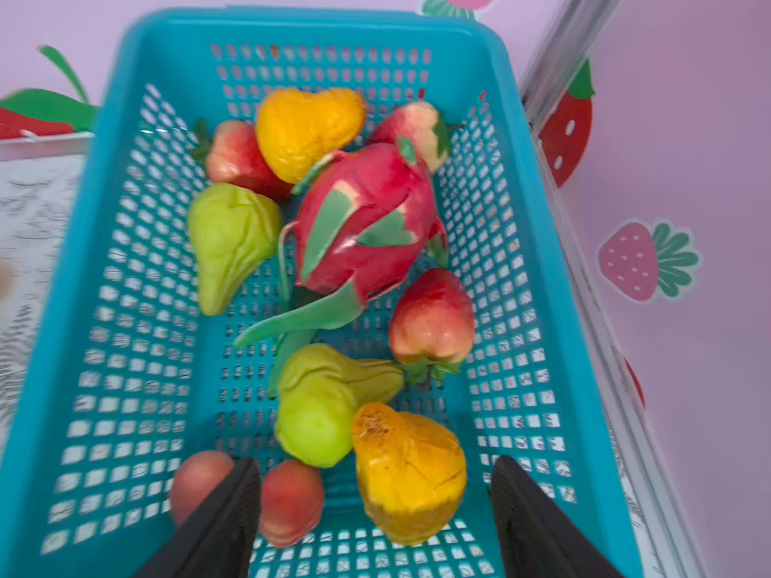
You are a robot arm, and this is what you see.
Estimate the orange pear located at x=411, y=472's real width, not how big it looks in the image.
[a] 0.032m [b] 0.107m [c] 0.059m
[c]
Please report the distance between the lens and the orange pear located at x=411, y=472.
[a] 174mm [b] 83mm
[a]
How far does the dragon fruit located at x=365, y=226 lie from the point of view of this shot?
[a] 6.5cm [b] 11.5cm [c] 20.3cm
[c]
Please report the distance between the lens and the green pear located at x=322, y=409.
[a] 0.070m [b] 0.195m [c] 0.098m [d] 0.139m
[b]
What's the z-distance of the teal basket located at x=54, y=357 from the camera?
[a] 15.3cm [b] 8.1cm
[a]
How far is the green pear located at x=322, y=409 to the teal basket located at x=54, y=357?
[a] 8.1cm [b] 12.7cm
[b]
